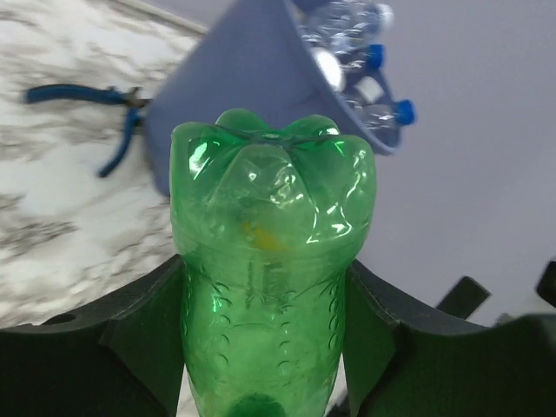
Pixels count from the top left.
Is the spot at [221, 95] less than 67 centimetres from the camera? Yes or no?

yes

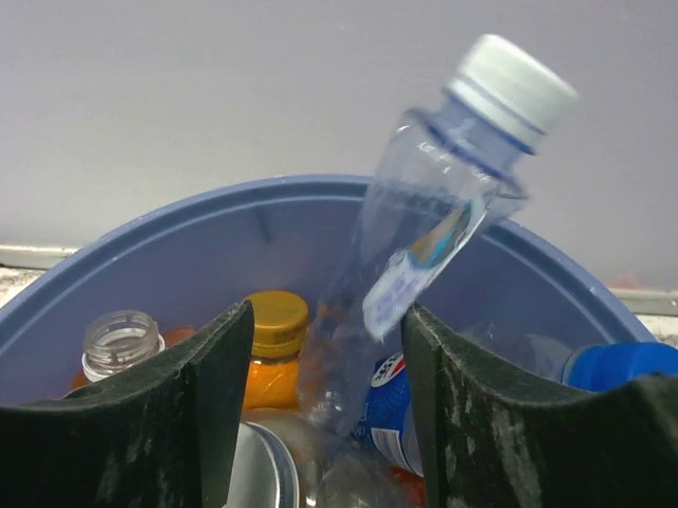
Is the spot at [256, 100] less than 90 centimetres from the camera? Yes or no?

yes

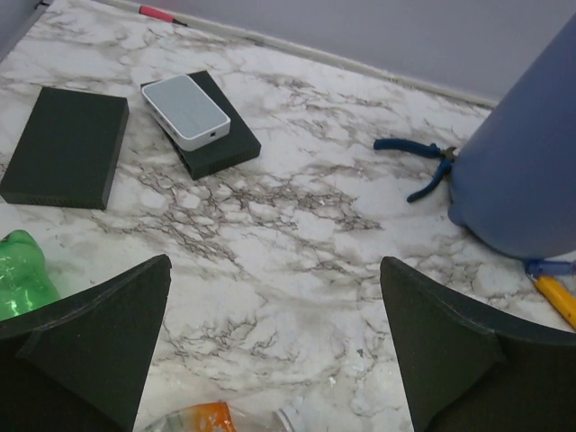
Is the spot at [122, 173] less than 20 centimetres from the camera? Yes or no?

no

